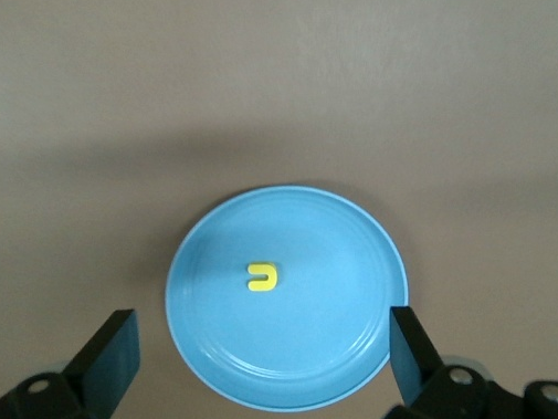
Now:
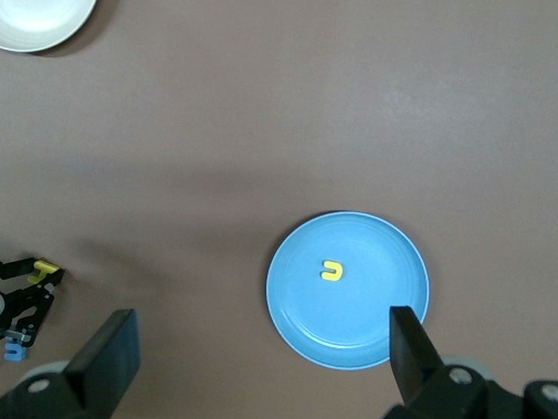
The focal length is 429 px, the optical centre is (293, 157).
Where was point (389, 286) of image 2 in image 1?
[349, 283]
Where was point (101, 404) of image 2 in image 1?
on the gripper
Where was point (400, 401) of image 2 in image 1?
on the gripper
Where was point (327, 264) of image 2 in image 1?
[254, 269]
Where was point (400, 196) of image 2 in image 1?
[344, 149]
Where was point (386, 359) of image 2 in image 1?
[360, 387]
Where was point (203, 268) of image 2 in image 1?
[75, 304]
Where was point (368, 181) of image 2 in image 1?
[293, 136]
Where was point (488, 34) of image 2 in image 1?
out of view
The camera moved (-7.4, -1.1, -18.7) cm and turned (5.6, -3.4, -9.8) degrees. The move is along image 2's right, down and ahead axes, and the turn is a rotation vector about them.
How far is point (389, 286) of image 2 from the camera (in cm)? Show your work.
Match in image 1: (349, 283)
Lens distortion: small
Without the rotation = (349, 283) rotated by (-5.6, 3.4, 9.8) degrees = (350, 342)
Parallax in y = 342 − 286 = 56 px
Pixels from centre = 342 − 157 = 185 px
Depth = (focal length × move down − pixels from centre × move ahead) / parallax = (429 × (-1.1) − 185 × (-18.7)) / 56 = (-471.9 − (-3459.5)) / 56 = 2987.6 / 56 = 53.4 cm
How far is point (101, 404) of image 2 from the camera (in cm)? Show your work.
Match in image 1: it moves with the camera, so can't triangulate
Depth ≈ 11.9 cm
